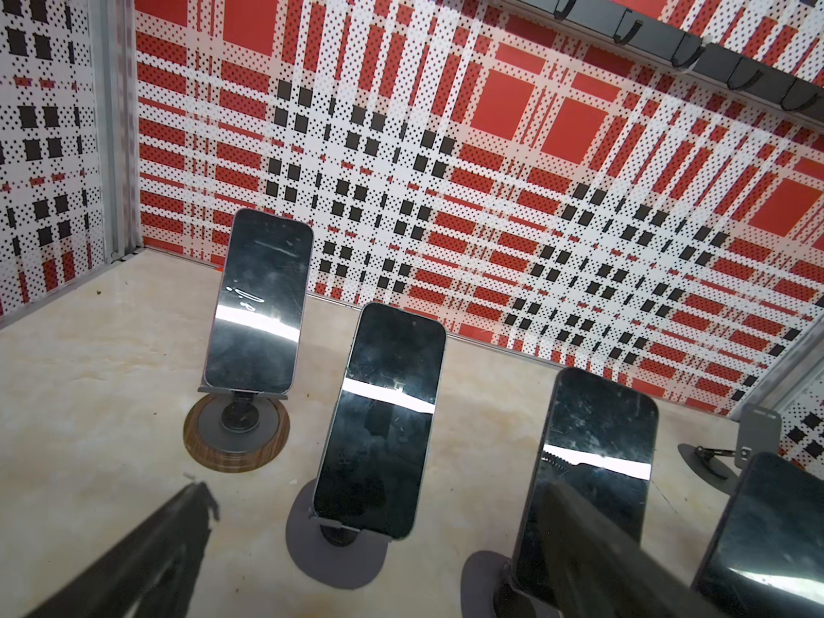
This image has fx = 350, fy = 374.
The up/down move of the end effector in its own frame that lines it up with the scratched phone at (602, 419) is 0.094 metres down.
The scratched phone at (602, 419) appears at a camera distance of 0.251 metres.
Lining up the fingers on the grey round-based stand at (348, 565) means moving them 0.017 metres left and 0.194 metres down.
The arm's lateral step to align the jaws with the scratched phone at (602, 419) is 0.168 metres right.
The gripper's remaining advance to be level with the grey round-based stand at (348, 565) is 0.091 metres.
